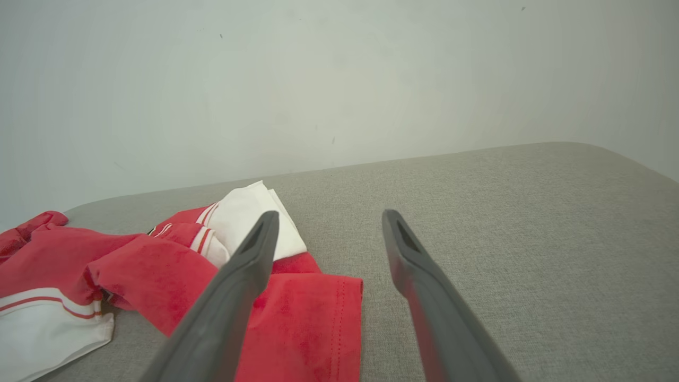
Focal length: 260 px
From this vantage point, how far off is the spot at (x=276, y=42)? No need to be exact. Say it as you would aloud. nineteen inches
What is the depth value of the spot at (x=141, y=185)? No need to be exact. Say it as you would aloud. twenty-six inches
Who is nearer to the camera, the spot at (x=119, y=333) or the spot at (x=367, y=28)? the spot at (x=119, y=333)
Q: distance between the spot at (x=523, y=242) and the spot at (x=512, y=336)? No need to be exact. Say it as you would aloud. four inches
